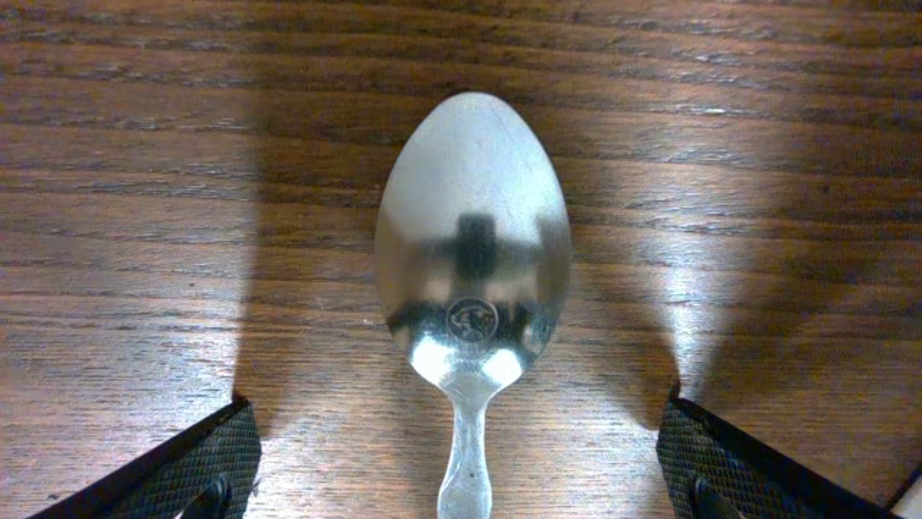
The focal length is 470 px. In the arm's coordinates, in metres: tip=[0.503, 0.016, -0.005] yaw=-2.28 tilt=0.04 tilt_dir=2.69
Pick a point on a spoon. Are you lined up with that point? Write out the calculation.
Spoon: at (471, 235)
Going straight down, the gripper lands at: (457, 426)
Offset right in the image: about 0.001 m
Offset up in the image: about 0.046 m
Image right, in the arm's axes = (cos(yaw), sin(yaw)) = (cos(-2.28), sin(-2.28)) = (-0.651, -0.759)
Image up, in the arm's axes = (-sin(yaw), cos(yaw)) = (0.759, -0.651)
Move = offset right * image right + offset up * image up = 0.001 * (-0.651, -0.759) + 0.046 * (0.759, -0.651) = (0.034, -0.031) m
New position = tip + move = (0.503, 0.016) + (0.034, -0.031) = (0.537, -0.015) m
Distance to move = sqrt(0.034^2 + (-0.031)^2) = 0.046 m
Lined up (within 0.02 m)? 0.046 >= 0.02, so no
